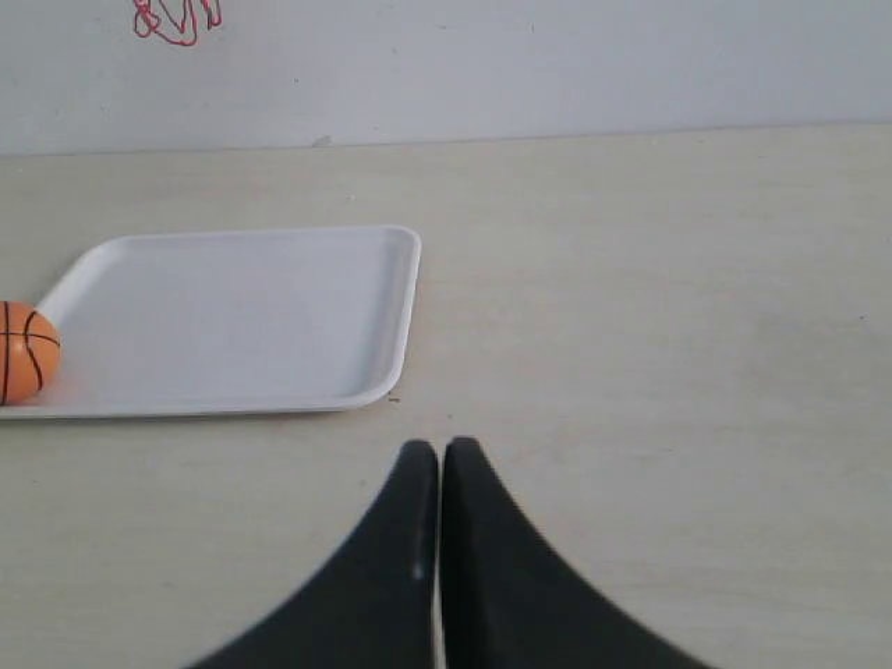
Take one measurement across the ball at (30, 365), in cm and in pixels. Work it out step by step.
Real span ≈ 5.4 cm
Edge pixels: (30, 305), (30, 399)
Span in pixels = 399 − 305 = 94 px
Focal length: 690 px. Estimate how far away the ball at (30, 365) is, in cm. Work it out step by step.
Distance = focal length × real span ÷ span in pixels = 690 × 5.4 ÷ 94 = 39.6 cm
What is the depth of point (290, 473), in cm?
34.8
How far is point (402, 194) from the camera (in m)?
0.591
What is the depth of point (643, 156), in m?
0.602
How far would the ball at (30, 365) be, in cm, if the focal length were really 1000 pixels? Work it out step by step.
Distance = focal length × real span ÷ span in pixels = 1000 × 5.4 ÷ 94 = 57.4 cm
